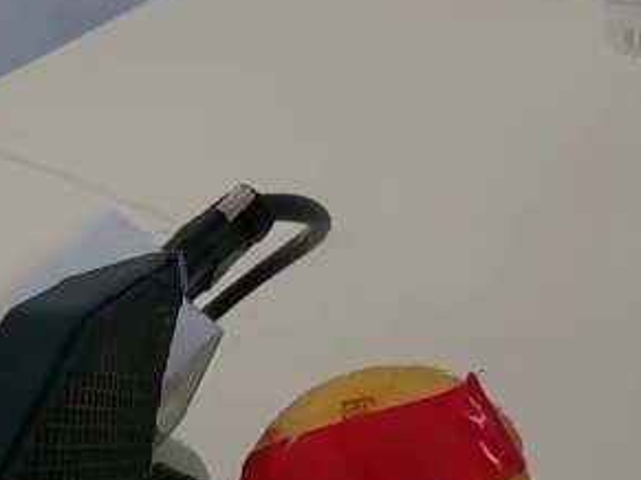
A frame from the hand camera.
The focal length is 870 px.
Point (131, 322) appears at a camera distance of 3 inches.
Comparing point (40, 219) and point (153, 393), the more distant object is point (40, 219).
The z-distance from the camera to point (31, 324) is 3 inches.
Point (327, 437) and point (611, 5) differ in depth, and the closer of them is point (327, 437).
